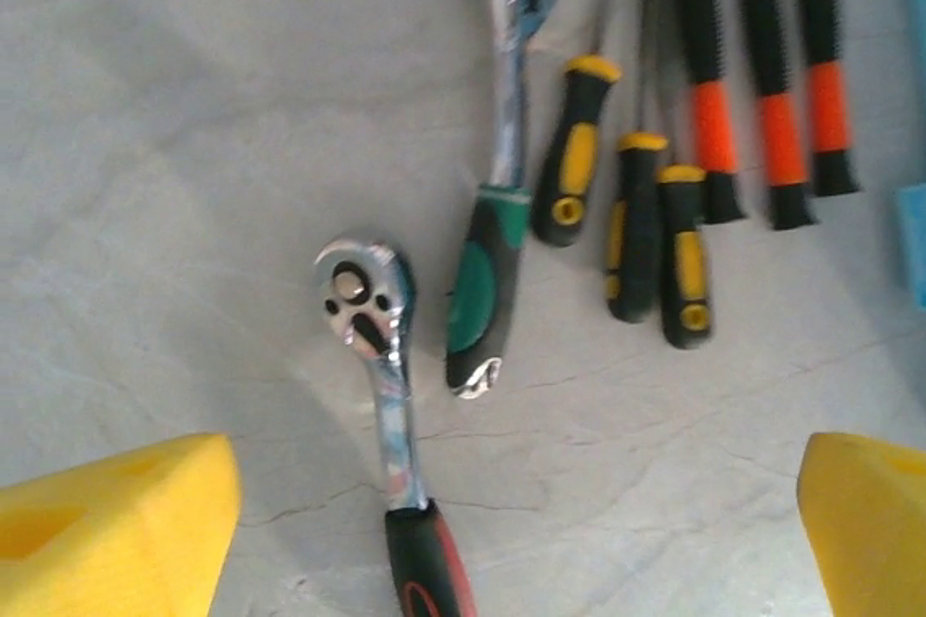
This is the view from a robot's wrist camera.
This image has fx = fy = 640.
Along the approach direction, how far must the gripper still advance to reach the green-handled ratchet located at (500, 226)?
The green-handled ratchet located at (500, 226): 10.2 cm.

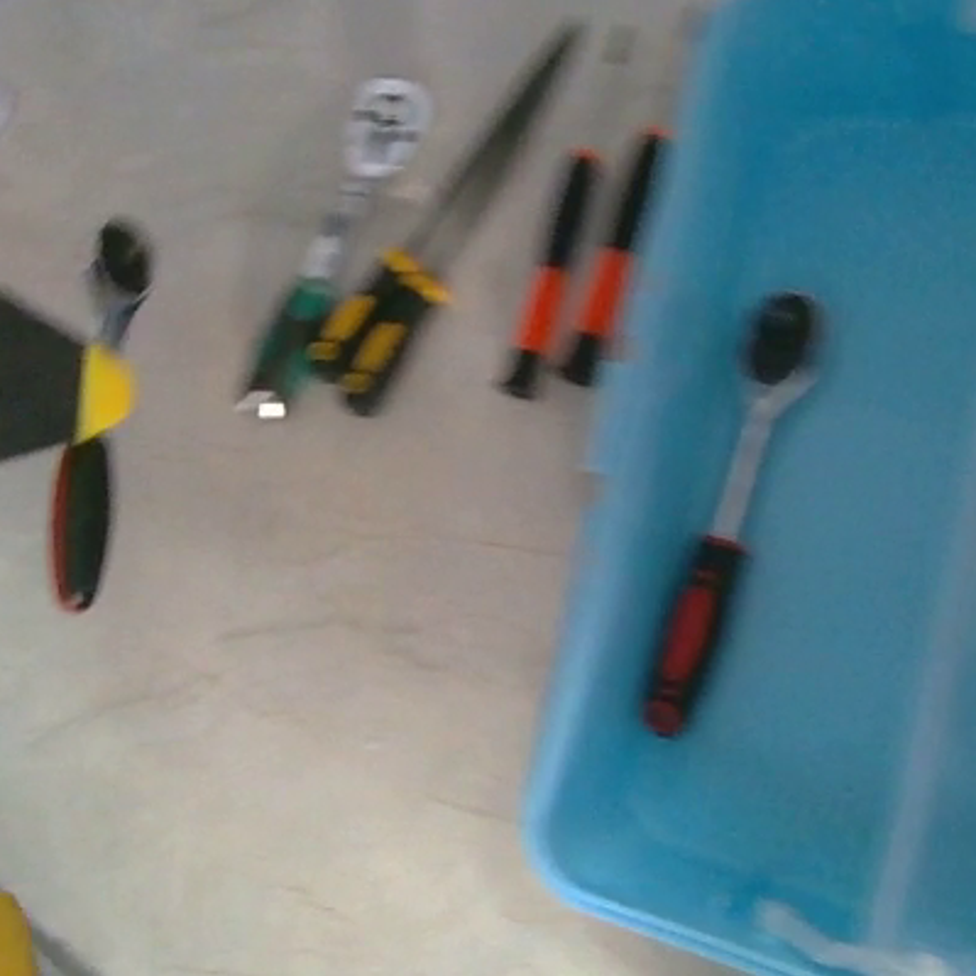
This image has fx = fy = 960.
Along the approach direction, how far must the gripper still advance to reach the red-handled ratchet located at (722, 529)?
The red-handled ratchet located at (722, 529): 22.6 cm.

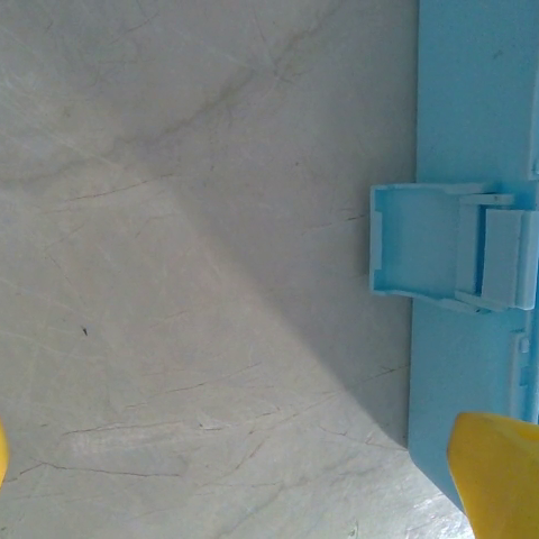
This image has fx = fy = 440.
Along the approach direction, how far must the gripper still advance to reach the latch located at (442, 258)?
The latch located at (442, 258): 8.7 cm.

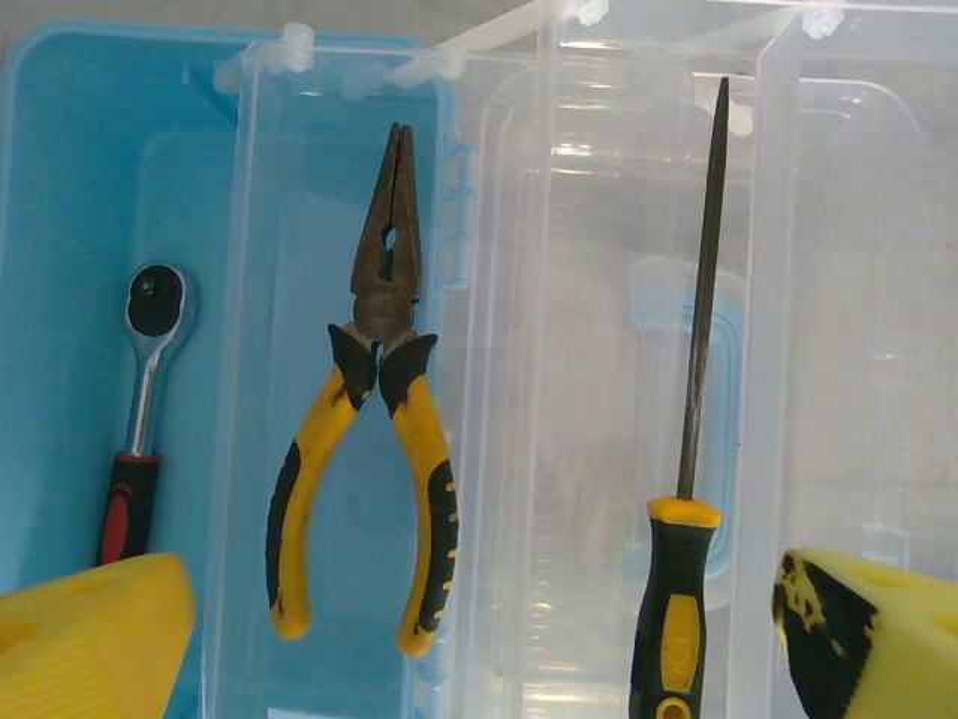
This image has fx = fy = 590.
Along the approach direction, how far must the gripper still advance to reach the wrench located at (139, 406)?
The wrench located at (139, 406): 15.5 cm.

